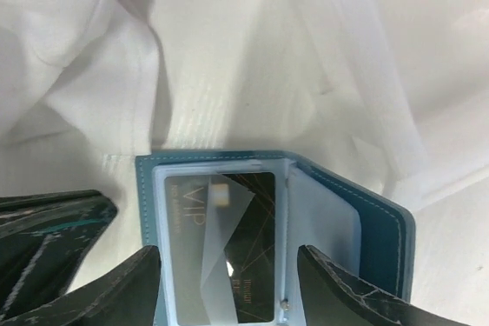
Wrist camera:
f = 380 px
To drag the card holder seen at column 332, row 216 toward the middle of the image, which side of it do you hold, right or left? Answer: Left.
If you had to point to where the card holder seen at column 332, row 216 is, would you point left or right of centre? Answer: Right.
